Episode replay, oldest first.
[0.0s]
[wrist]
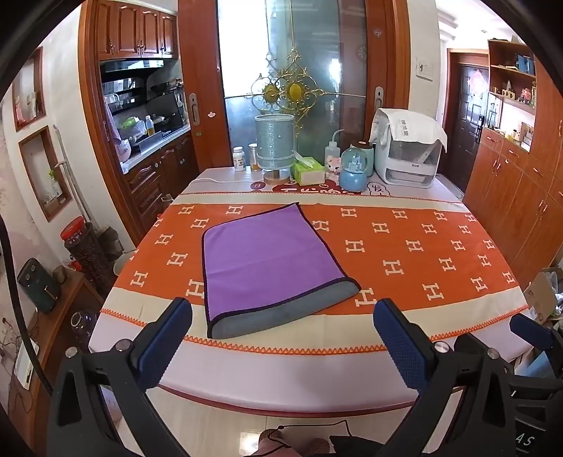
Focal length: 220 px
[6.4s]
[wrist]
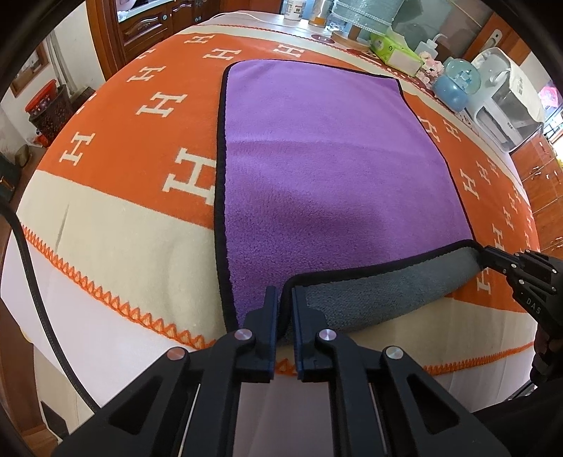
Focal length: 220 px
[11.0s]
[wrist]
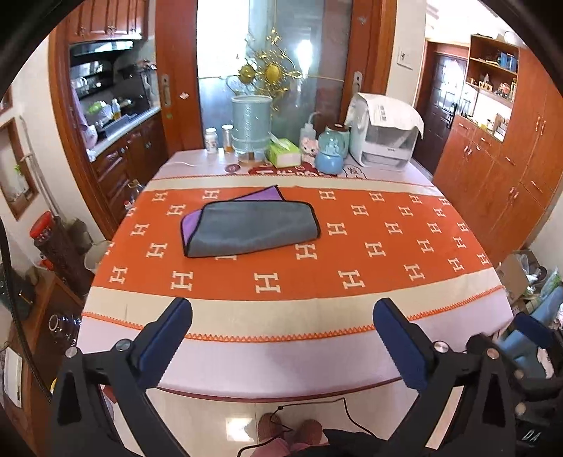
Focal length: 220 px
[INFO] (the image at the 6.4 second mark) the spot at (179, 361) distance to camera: 6 centimeters
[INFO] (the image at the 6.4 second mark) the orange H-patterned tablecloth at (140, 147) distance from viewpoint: 16 centimeters
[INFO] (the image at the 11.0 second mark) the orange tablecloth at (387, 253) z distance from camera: 48 centimeters
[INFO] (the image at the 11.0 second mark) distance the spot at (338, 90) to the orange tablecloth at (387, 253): 71 centimeters
